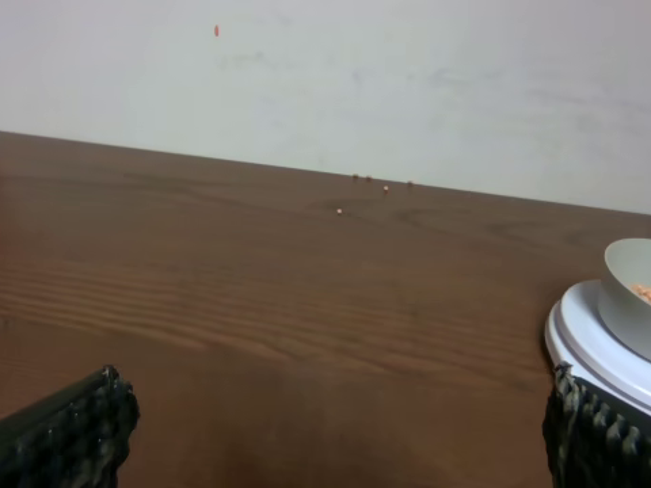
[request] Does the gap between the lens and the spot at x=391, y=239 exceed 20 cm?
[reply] Yes
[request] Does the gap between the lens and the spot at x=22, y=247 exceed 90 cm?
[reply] No
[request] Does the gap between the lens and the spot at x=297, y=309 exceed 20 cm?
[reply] Yes
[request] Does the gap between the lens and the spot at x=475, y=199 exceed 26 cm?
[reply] Yes
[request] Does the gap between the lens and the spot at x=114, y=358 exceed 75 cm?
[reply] No
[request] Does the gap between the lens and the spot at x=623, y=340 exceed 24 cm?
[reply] Yes
